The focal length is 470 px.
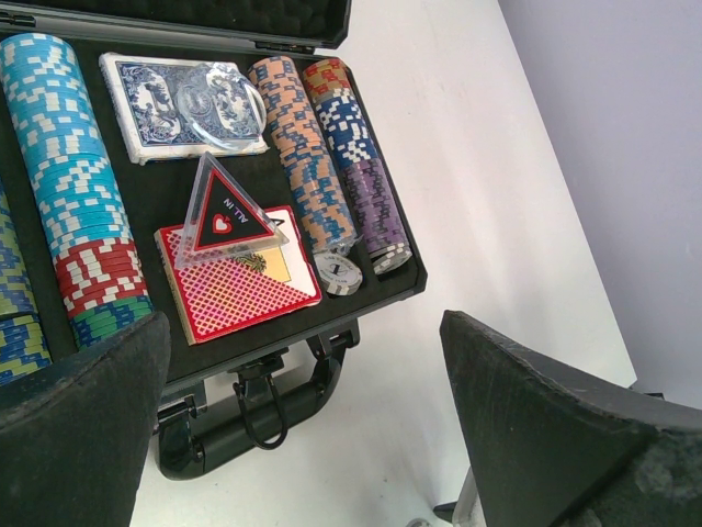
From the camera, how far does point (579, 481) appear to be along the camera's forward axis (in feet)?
0.25

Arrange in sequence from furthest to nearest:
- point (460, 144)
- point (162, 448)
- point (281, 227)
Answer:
point (460, 144) → point (281, 227) → point (162, 448)

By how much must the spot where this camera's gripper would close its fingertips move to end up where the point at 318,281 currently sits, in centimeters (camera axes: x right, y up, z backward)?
(-0.8, 0.6, -16.7)

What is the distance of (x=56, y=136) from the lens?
8.45 inches

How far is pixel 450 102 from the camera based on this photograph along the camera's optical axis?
0.60 m

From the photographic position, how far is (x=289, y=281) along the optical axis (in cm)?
29.0

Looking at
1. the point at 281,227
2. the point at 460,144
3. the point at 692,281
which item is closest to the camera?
the point at 281,227

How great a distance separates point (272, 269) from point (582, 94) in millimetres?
693

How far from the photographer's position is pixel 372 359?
0.40 meters

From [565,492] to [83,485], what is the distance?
8.8 cm

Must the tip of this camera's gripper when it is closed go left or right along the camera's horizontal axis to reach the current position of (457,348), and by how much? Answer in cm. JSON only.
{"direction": "right", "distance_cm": 4.4}

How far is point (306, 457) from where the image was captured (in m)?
0.33

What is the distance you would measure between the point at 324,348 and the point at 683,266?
0.64 m

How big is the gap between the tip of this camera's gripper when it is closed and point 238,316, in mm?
123

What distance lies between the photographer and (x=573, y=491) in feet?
0.26

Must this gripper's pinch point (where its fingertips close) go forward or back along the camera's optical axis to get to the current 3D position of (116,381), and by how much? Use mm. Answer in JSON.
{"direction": "back", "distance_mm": 46}

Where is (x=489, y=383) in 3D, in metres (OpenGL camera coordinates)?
(0.032, -0.028, -0.113)

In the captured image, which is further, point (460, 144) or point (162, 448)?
point (460, 144)

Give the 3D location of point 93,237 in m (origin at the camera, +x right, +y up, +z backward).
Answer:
(-0.121, 0.012, -0.212)

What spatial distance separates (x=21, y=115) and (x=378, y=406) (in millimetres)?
315

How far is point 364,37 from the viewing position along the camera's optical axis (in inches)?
20.52

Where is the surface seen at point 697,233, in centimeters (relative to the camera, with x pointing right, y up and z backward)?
(48.0, 4.2, -69.6)

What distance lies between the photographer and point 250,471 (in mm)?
302

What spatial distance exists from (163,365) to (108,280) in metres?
0.10

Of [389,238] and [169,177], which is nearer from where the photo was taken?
[169,177]

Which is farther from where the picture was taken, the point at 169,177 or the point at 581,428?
the point at 169,177

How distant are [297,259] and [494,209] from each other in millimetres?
367
